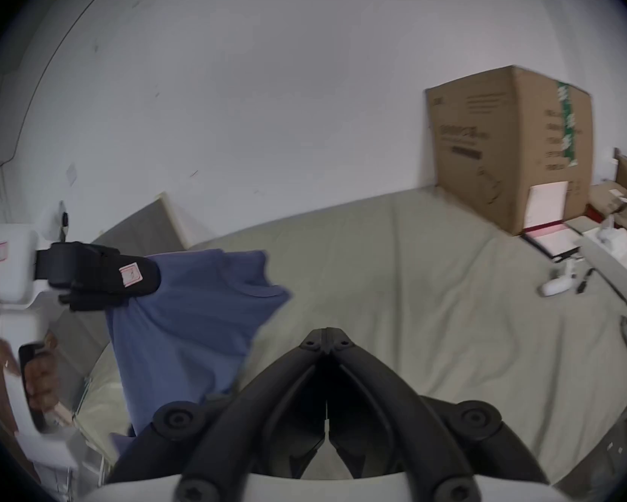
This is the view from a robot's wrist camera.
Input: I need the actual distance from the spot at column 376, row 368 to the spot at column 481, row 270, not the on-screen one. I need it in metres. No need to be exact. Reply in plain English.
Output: Between the spot at column 376, row 368 and the spot at column 481, row 270, the distance is 0.50 m.
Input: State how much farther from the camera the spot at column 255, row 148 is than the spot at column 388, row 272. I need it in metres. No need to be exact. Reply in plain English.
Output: The depth offset of the spot at column 255, row 148 relative to the spot at column 388, row 272 is 0.42 m.
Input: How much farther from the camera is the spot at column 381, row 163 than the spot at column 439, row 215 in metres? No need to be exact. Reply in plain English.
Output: Measured from the camera, the spot at column 381, row 163 sits behind the spot at column 439, row 215 by 0.26 m.
